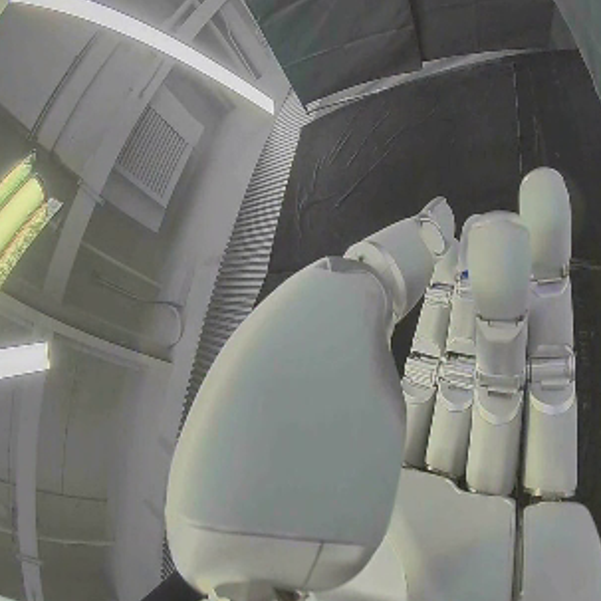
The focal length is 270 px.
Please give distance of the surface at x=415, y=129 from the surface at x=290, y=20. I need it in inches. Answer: 27.6 inches
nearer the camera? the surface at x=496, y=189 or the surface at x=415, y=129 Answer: the surface at x=496, y=189
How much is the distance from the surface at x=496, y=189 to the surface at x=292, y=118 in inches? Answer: 50.9 inches
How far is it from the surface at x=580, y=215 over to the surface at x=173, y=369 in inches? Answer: 76.2 inches
